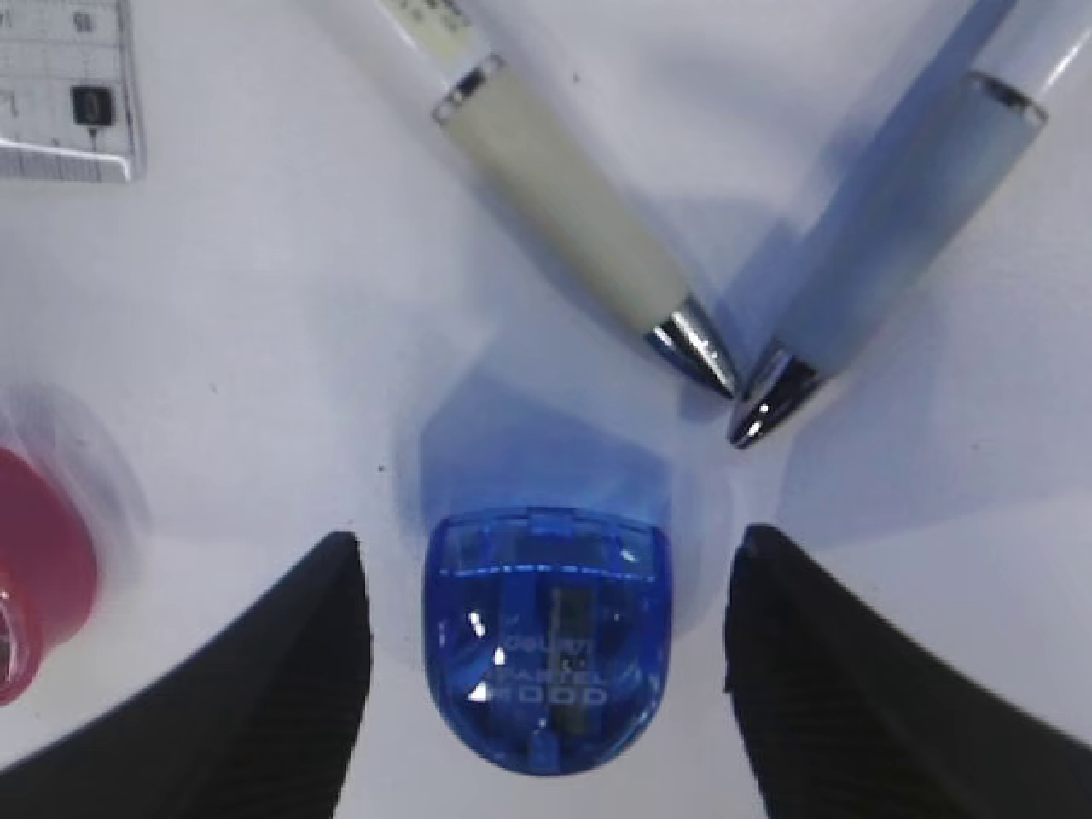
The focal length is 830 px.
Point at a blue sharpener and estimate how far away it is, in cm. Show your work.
Position in the image: (543, 640)
Edge pixels: (547, 507), (547, 775)
Span in pixels = 775 − 507 = 268 px
True span ≈ 4.1 cm
Depth = focal length × true span ÷ span in pixels = 830 × 4.1 ÷ 268 = 12.7 cm
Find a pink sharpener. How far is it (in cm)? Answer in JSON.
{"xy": [34, 572], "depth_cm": 12.7}
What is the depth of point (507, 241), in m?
0.12
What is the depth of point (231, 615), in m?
0.15
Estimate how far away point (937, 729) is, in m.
0.07
